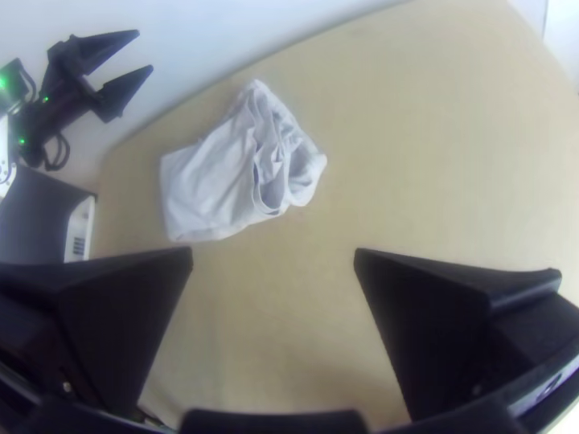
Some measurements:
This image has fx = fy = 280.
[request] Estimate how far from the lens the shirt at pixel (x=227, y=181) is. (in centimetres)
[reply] 39.8 cm
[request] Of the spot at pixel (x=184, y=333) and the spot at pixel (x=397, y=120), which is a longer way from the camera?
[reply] the spot at pixel (x=184, y=333)
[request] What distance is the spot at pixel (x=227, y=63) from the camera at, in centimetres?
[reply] 63.3 cm
